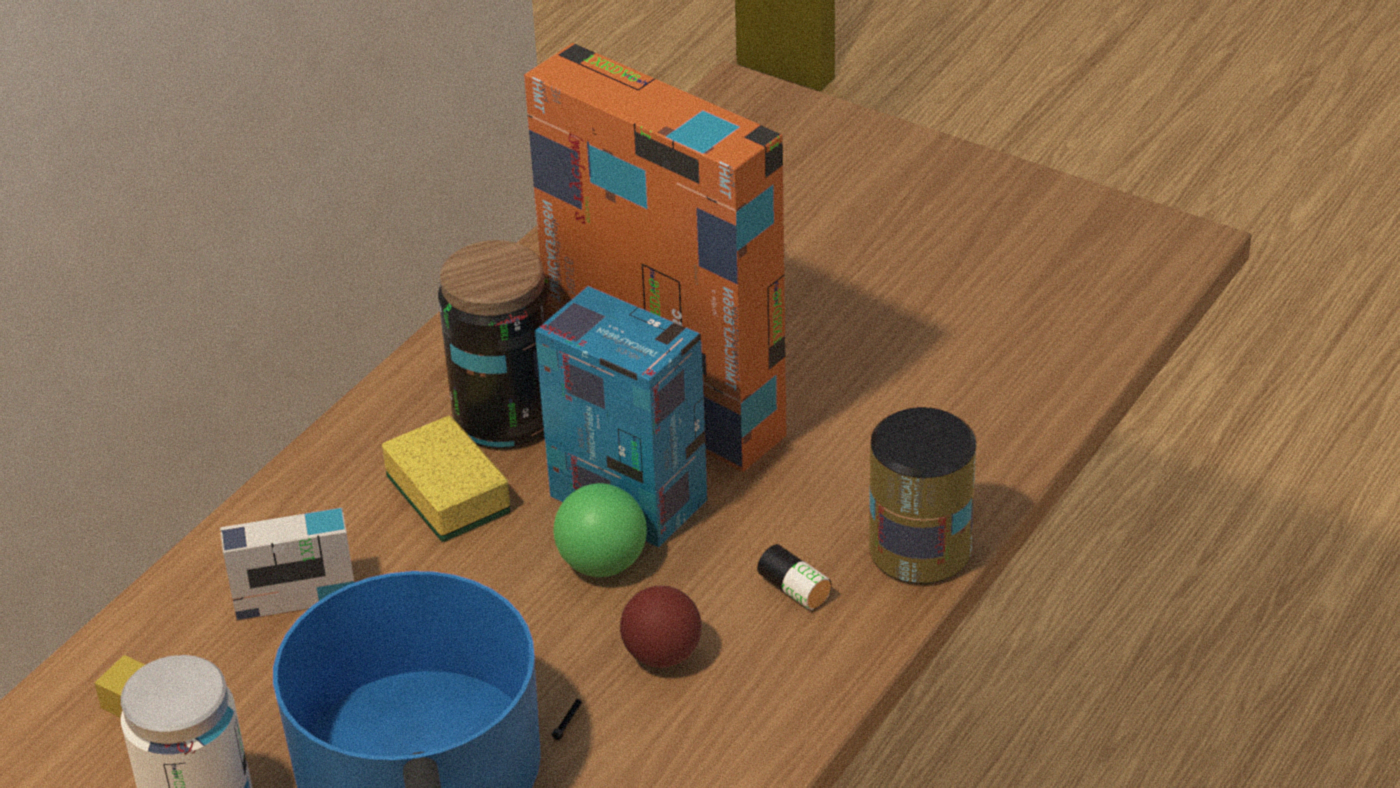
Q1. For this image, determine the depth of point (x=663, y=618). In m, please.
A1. 1.82

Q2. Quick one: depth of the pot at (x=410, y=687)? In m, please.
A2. 1.84

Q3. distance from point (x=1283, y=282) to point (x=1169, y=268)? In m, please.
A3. 1.55

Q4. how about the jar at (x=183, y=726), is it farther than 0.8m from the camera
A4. yes

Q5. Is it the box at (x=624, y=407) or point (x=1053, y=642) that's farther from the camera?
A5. point (x=1053, y=642)

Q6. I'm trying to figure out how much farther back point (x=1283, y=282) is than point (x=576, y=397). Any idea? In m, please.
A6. 1.77

